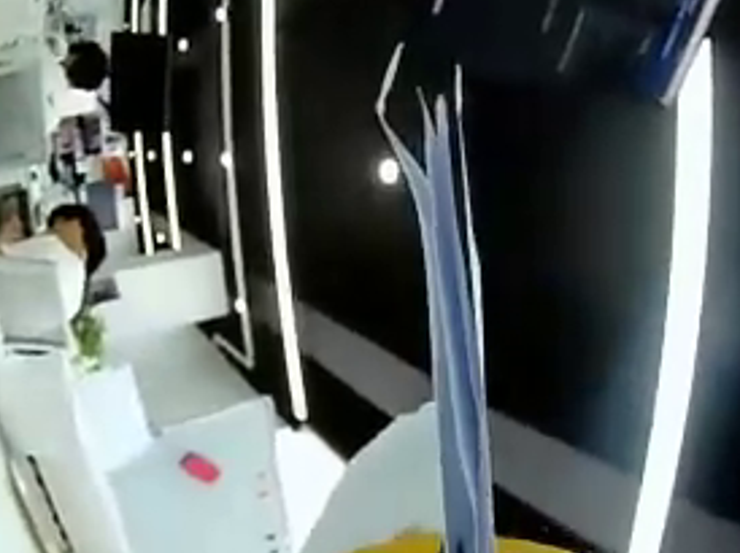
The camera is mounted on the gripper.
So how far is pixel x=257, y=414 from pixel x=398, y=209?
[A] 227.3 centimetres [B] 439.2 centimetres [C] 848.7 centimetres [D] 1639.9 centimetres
A
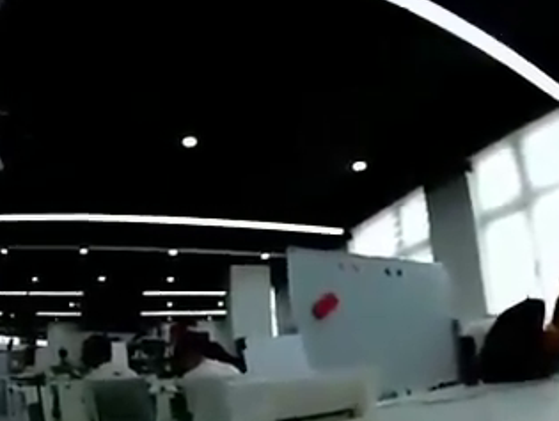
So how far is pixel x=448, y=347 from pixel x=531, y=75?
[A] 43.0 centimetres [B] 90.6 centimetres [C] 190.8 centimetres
C
